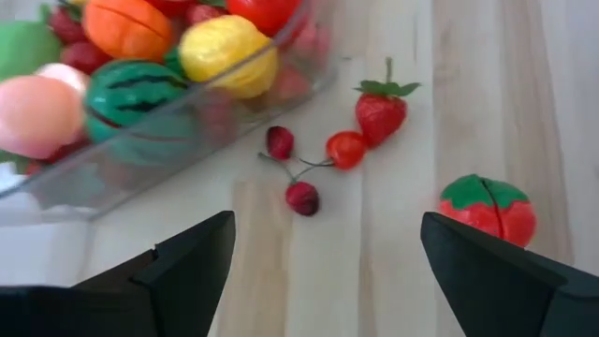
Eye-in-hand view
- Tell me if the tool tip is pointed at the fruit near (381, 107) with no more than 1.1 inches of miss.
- no
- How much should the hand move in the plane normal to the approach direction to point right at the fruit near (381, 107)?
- right by 1.5 inches, up by 1.2 inches
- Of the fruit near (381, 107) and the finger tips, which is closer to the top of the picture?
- the fruit near (381, 107)
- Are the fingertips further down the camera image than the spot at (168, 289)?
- no
